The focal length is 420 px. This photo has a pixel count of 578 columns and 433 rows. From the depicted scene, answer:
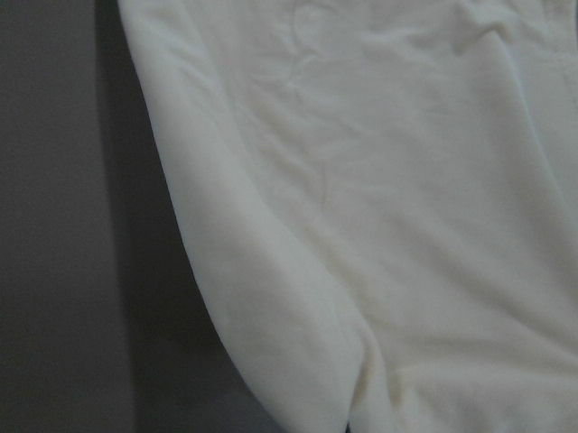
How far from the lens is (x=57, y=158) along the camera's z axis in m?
0.190

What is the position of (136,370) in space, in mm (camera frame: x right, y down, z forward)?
(-71, 70, 195)

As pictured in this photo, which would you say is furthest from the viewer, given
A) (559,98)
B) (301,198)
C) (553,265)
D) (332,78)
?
(559,98)

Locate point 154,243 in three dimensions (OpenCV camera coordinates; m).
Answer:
(-0.065, 0.012, 0.202)

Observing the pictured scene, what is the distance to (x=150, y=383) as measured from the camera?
19.6 cm

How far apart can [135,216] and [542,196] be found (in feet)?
0.847

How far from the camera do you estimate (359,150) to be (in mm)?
249

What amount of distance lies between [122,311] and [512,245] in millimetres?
234

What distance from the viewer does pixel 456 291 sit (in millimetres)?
246

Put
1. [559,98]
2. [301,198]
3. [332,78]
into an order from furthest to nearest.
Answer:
[559,98], [332,78], [301,198]

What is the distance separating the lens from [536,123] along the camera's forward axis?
0.299m

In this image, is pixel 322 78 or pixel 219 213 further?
pixel 322 78

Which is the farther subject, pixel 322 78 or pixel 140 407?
pixel 322 78

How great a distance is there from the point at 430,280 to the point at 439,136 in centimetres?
9.3

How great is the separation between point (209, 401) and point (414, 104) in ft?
0.687

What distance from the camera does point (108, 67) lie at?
20.1 centimetres

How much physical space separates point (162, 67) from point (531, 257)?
0.818 ft

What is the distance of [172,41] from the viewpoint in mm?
212

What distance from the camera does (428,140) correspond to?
266 mm

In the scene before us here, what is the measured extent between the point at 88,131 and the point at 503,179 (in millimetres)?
252

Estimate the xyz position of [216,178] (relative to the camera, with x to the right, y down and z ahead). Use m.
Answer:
(-0.034, -0.019, 0.196)

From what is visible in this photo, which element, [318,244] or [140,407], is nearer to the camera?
[140,407]

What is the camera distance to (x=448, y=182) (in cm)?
26.6
